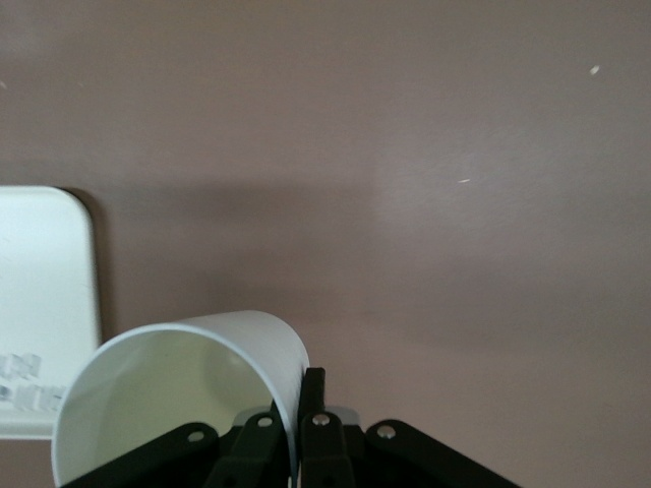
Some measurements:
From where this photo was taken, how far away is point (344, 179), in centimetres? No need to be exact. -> I'd estimate 32 centimetres.
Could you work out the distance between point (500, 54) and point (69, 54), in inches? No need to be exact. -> Approximately 13 inches.
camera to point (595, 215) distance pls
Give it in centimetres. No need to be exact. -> 31 centimetres or so.
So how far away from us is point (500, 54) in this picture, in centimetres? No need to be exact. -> Point (500, 54) sits about 30 centimetres away.
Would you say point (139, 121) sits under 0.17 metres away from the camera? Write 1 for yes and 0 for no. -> 0
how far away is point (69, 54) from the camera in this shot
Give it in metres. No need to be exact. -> It's roughly 0.31 metres from the lens.
